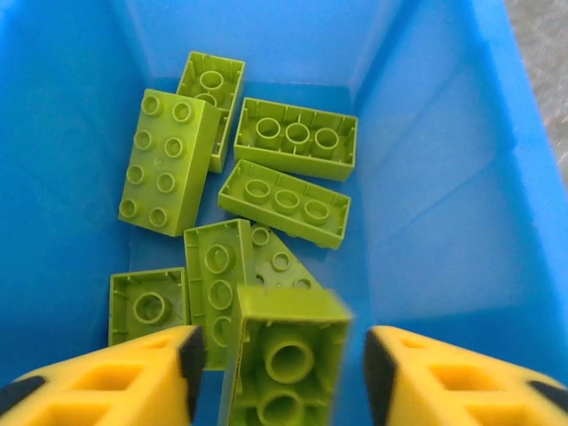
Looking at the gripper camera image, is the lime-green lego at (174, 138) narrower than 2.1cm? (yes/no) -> no
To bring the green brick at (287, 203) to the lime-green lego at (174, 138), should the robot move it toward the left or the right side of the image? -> left
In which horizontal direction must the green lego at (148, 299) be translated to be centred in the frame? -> right
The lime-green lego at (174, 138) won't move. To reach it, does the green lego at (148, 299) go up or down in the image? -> up
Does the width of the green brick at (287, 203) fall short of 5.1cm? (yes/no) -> yes
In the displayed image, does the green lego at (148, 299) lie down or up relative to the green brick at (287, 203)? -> down
